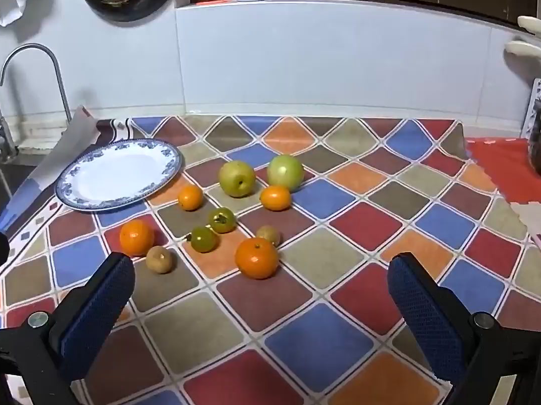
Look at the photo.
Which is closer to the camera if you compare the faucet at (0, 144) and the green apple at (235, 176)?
The green apple.
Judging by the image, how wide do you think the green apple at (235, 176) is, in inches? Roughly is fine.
2in.
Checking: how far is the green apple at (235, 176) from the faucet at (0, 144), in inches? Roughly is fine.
25in.
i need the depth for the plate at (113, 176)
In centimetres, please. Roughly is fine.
46cm.
